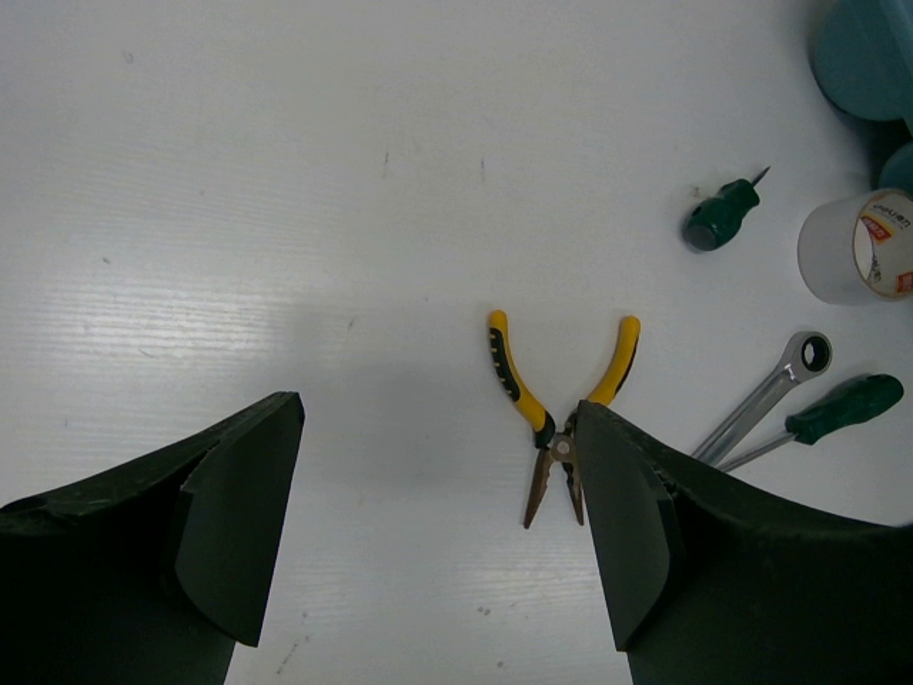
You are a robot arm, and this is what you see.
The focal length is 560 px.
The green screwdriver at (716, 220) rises 3.1 centimeters from the table.
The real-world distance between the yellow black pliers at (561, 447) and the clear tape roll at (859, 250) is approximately 31.6 centimeters.
